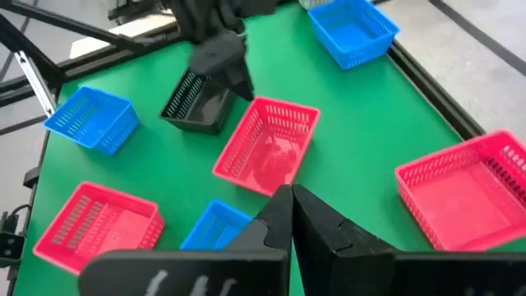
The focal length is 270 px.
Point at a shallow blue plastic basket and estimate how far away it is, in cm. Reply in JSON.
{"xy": [95, 120], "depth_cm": 56.4}
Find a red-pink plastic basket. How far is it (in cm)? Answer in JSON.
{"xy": [463, 184], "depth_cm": 35.4}
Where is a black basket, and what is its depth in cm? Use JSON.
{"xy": [196, 109], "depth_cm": 53.0}
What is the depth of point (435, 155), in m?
0.329
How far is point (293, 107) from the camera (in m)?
0.419
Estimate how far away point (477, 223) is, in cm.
32.6
